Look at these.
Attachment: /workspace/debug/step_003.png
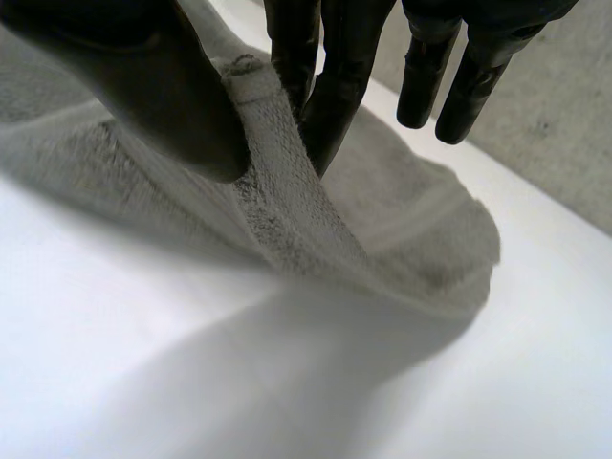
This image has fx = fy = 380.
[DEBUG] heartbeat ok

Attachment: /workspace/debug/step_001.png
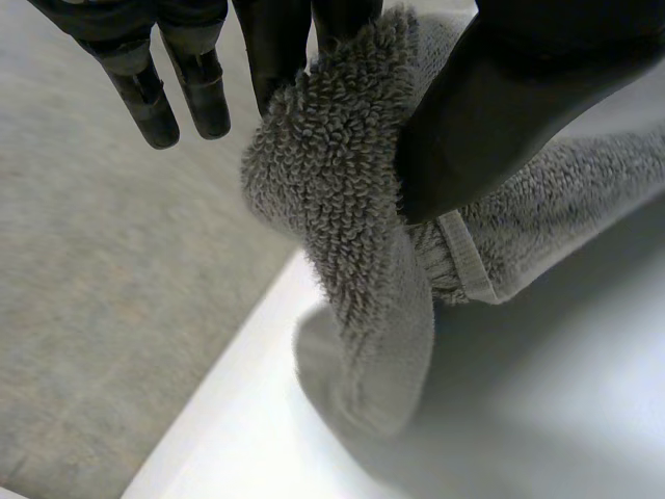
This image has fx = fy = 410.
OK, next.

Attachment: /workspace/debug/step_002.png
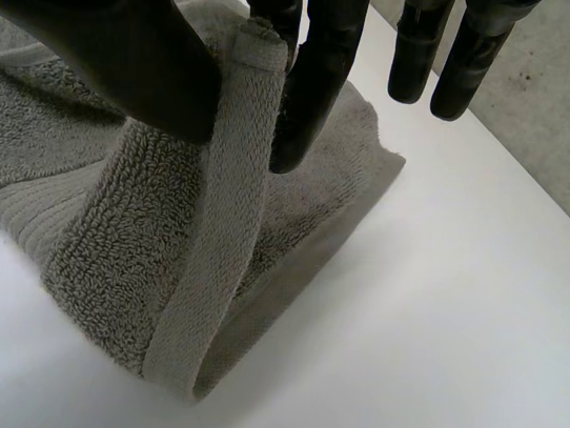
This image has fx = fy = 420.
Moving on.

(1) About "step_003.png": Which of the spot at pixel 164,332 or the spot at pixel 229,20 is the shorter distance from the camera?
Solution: The spot at pixel 164,332.
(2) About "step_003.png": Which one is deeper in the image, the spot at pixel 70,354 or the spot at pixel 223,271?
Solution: The spot at pixel 223,271.
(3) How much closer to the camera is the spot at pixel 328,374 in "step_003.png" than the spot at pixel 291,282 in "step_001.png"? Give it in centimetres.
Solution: 43.5 cm.
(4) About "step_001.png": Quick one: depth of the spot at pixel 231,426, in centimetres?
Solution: 46.3 cm.
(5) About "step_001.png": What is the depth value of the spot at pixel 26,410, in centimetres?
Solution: 53.3 cm.
